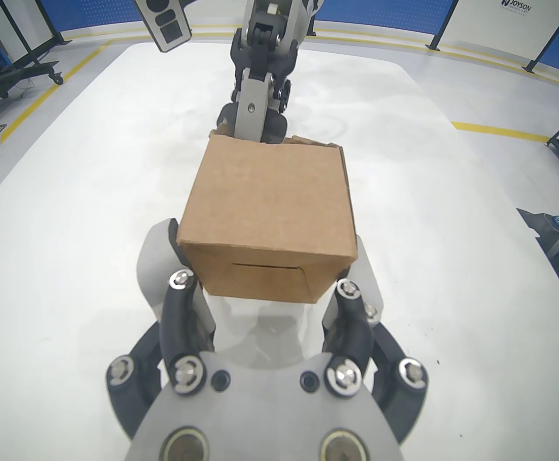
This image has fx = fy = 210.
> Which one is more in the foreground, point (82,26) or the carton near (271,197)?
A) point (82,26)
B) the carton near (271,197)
B) the carton near (271,197)
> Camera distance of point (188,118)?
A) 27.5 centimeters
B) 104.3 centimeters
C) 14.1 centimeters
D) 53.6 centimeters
A) 27.5 centimeters
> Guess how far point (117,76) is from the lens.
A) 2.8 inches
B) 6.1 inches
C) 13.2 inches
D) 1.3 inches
C) 13.2 inches
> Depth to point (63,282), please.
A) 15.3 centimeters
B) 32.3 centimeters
A) 15.3 centimeters
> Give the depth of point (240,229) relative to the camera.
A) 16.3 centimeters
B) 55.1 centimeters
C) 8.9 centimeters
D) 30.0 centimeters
C) 8.9 centimeters
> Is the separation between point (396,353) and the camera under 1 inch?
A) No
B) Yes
A) No
